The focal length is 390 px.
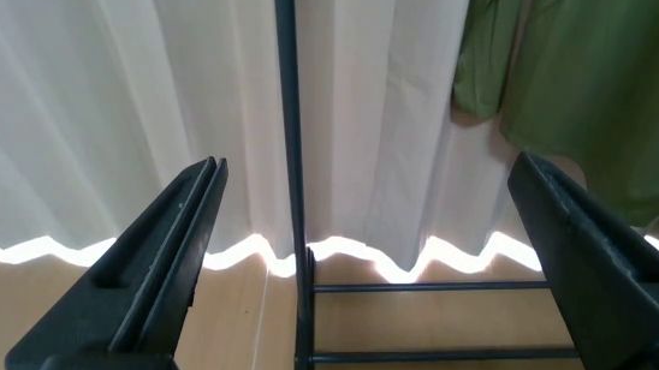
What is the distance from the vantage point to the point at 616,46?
488 millimetres

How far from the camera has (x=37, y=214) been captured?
93.2cm

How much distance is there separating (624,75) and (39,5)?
2.742 feet

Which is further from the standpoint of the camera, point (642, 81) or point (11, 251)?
point (11, 251)

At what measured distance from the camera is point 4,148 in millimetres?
794

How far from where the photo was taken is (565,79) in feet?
1.797

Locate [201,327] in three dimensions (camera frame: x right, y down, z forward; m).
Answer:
(-0.285, 0.317, 0.880)

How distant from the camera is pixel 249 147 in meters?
0.789

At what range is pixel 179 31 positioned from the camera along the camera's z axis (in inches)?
23.85

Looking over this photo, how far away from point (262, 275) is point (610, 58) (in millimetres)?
809

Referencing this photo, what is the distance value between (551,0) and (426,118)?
23.6cm

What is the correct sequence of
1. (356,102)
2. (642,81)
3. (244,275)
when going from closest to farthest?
(642,81) < (356,102) < (244,275)

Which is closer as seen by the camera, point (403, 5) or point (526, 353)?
point (403, 5)

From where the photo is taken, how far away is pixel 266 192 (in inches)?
33.84

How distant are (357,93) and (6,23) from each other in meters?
0.558

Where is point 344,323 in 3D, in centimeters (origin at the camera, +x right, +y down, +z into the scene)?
(3.4, 30.6, 86.9)

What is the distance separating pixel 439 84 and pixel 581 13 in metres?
0.200

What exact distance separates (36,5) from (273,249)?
0.652 metres

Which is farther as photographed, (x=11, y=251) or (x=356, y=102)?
(x=11, y=251)

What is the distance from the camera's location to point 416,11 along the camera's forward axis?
568 mm

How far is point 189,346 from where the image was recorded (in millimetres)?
848

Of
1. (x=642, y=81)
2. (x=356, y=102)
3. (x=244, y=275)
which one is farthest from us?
(x=244, y=275)

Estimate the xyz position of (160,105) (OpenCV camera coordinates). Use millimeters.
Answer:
(-300, -143, 704)
